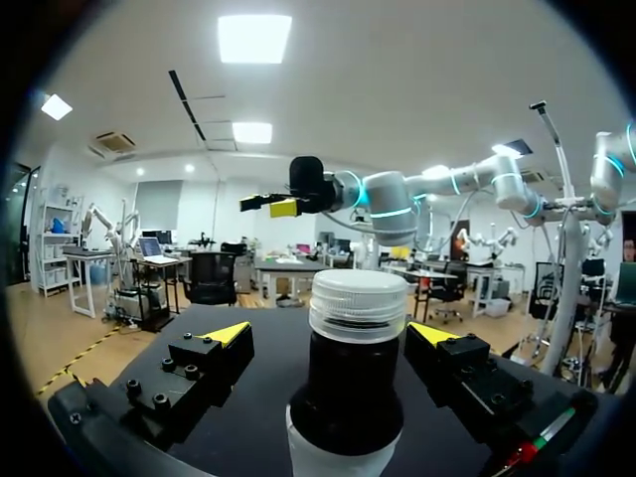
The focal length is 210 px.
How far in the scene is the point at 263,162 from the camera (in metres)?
2.83

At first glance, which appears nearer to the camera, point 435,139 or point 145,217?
point 435,139

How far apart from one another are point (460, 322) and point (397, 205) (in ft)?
10.49

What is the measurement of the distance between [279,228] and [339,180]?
3.25 metres

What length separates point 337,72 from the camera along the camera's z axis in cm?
123.4

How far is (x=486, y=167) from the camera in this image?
51.1cm

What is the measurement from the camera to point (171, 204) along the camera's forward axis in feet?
9.55

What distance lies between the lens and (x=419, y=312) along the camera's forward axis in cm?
302.3

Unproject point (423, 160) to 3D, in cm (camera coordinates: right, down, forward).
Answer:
(142.3, -120.0, 260.6)

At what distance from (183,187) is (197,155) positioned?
2.979ft

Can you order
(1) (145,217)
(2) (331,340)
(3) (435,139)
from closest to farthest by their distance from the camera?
(2) (331,340) < (3) (435,139) < (1) (145,217)

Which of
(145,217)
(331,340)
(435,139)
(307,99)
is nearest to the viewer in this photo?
(331,340)

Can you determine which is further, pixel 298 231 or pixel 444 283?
pixel 298 231

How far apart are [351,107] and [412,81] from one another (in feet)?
2.19

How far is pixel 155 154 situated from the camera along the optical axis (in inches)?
84.73

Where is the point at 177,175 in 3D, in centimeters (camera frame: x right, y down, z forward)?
(-251.1, -118.0, 282.4)

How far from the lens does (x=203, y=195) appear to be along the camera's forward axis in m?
3.13

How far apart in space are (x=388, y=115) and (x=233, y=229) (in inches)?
113.37

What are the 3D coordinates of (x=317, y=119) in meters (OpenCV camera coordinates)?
(-0.071, -1.301, 1.927)

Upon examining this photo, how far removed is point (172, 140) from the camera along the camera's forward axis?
77.10 inches

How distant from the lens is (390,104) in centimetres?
158.5

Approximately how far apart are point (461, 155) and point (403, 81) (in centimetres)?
158.7

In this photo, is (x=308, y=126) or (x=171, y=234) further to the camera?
(x=171, y=234)
